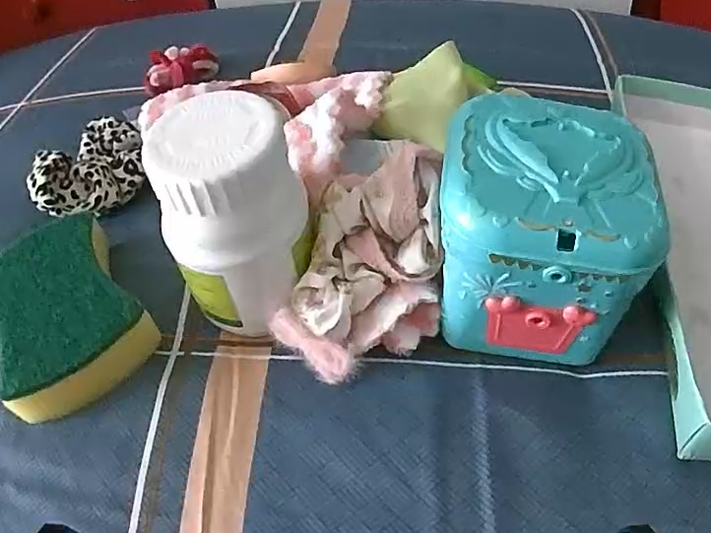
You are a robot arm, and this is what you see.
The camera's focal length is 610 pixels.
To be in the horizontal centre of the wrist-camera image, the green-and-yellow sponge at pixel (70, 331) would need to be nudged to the right.
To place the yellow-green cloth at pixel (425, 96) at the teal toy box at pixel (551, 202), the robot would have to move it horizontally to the right in the image.
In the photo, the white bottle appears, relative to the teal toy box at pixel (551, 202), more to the left.
